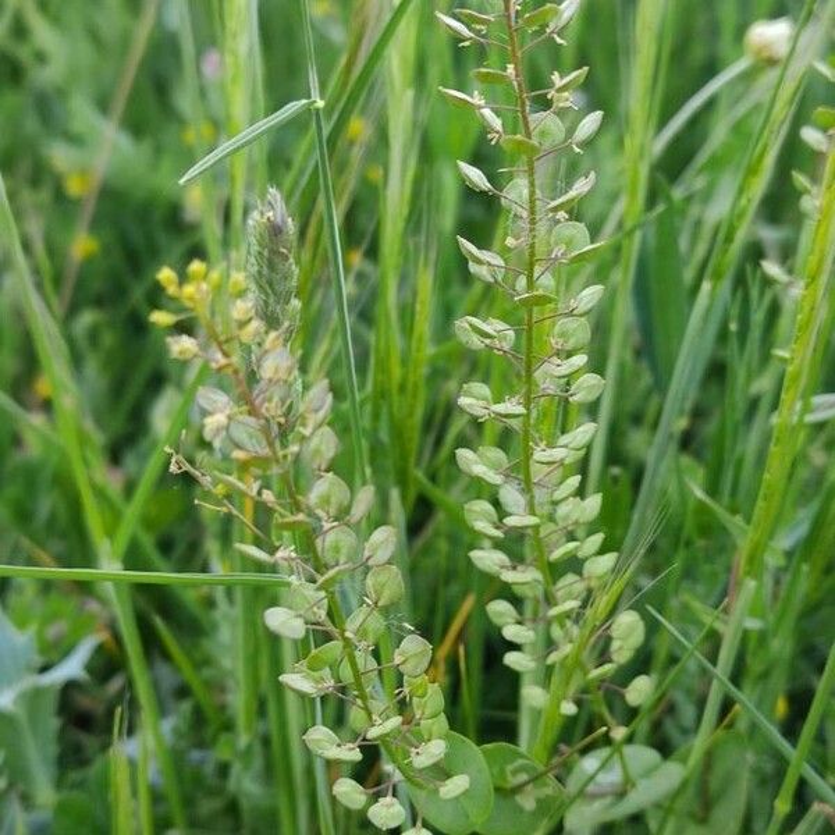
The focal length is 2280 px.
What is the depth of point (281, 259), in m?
0.212
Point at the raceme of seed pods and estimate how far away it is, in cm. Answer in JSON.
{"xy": [311, 523], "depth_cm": 21.9}
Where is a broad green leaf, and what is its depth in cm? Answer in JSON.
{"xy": [618, 785], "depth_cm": 28.1}
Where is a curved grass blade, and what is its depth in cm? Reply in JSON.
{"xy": [247, 138], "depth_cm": 23.2}
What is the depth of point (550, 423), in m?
0.254
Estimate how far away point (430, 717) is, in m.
0.236
